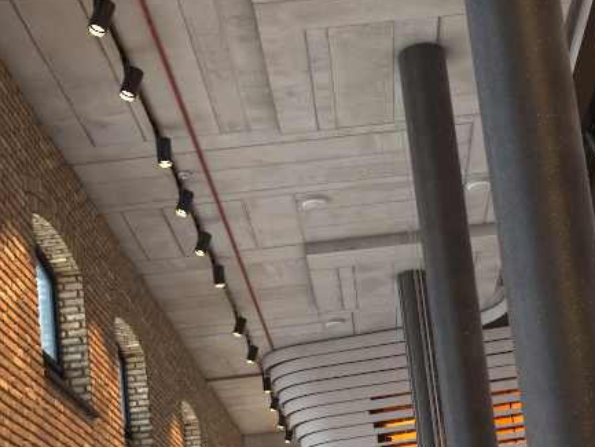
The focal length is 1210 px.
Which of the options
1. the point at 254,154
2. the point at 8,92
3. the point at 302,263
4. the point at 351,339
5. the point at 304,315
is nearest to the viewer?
the point at 8,92

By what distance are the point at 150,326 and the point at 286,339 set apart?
10.6 ft

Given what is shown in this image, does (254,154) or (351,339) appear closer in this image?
(254,154)

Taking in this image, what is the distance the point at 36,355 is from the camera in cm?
932

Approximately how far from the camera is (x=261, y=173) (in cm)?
1208

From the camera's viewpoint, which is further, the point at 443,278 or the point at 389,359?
the point at 389,359

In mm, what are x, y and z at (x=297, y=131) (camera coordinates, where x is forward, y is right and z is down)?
(10964, 12, -782)

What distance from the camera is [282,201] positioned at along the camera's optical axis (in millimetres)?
12755

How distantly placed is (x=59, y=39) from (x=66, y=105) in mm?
1029

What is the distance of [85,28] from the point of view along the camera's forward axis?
9.44 metres

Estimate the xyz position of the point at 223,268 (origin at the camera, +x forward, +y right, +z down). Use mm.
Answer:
(14035, -836, 522)

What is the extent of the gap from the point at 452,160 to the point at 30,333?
343 cm

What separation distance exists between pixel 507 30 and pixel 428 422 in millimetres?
9770

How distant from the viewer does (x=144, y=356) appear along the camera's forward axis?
552 inches

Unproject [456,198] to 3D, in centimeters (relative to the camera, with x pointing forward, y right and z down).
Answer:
(929, 120, -19)

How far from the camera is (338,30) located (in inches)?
372

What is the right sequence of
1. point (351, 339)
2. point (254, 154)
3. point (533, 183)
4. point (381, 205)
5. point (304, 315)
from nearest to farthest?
point (533, 183) < point (254, 154) < point (381, 205) < point (304, 315) < point (351, 339)

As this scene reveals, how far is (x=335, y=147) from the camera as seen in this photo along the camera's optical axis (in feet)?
38.3

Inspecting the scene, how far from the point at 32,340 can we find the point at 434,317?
301 centimetres

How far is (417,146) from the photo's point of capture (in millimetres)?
9485

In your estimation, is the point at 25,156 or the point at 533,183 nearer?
the point at 533,183

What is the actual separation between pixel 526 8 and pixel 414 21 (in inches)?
185

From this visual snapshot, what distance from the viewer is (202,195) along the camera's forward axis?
490 inches
